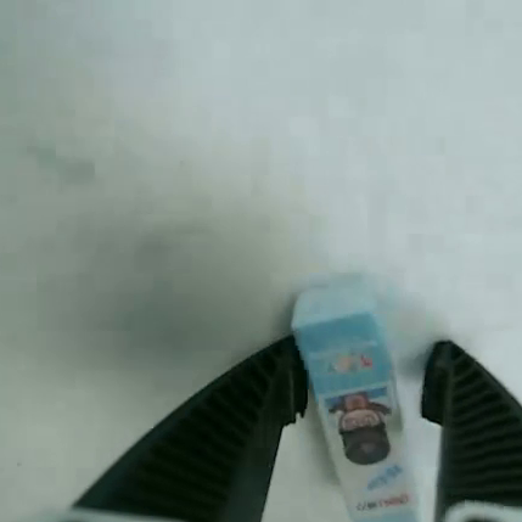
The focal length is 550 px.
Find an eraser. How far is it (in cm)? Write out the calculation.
Pixel: (337, 327)
Opposite edges: (321, 423), (396, 401)
Apparent size = √((396 − 321)² + (423 − 401)²) = 78 px
Real size ≈ 1.5 cm
Distance from the camera = focal length × real size / apparent size = 550 × 1.5 / 78 = 10.6 cm
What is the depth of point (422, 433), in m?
0.13
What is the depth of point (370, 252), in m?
0.11
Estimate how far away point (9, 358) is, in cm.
12.1
